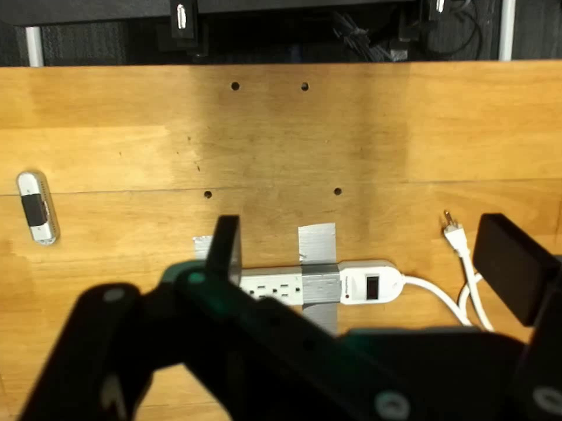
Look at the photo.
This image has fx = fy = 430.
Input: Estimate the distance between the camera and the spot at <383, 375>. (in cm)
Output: approx. 7.0 cm
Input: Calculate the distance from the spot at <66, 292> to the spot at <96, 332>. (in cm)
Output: approx. 53.6 cm
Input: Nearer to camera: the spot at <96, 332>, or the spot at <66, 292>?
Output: the spot at <96, 332>
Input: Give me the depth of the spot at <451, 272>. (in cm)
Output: approx. 55.9 cm
